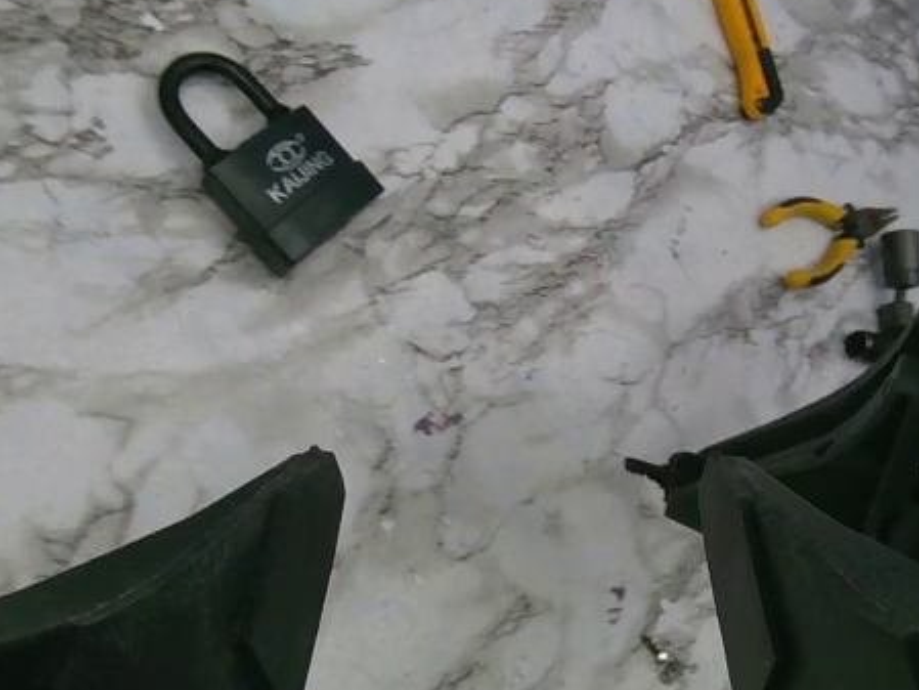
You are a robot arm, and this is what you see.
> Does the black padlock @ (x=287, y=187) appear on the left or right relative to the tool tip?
left
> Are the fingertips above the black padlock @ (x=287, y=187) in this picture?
no
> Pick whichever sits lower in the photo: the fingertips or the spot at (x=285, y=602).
the spot at (x=285, y=602)
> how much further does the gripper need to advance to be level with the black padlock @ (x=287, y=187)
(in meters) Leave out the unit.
0.173
